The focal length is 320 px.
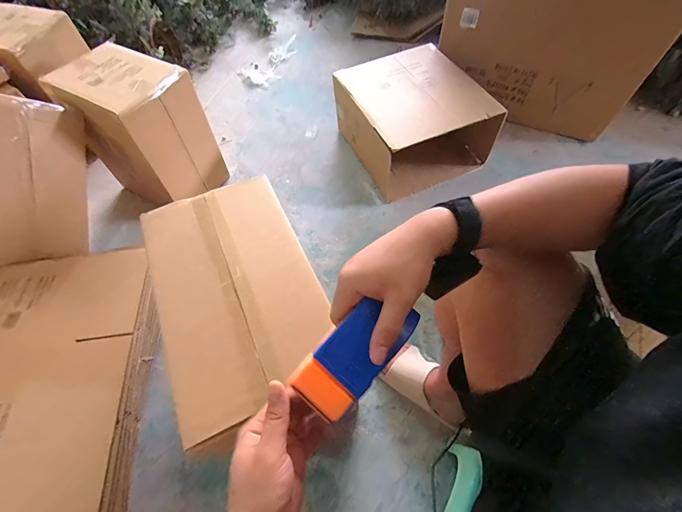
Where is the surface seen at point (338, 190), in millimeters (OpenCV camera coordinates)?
(-10, -229, 1124)

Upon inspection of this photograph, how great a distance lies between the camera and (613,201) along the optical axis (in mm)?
344

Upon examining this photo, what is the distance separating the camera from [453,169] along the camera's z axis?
1.171m

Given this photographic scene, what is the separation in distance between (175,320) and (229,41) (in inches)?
65.13

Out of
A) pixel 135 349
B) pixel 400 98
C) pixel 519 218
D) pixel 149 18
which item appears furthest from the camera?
pixel 149 18

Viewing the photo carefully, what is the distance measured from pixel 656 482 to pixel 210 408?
0.408 metres

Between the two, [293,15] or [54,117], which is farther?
[293,15]

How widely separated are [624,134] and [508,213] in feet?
3.797

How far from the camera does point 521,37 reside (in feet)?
4.059

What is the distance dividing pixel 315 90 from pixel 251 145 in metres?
0.403

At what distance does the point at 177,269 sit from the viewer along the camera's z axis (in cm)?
47.9

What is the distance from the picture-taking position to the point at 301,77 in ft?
4.768

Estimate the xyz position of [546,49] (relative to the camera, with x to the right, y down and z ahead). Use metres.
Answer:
(0.794, -0.796, 1.243)

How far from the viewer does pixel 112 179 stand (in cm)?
107.9

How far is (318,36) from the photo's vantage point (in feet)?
5.378

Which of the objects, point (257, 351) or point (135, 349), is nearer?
point (257, 351)

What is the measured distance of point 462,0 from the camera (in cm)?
109.2

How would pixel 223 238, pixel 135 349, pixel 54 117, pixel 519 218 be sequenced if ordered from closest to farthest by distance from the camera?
pixel 519 218, pixel 223 238, pixel 135 349, pixel 54 117

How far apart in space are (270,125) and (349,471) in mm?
1171

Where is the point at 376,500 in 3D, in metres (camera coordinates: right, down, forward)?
(0.074, 0.509, 0.671)

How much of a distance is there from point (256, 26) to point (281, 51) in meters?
0.284

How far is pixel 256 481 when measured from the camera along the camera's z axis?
0.267 metres
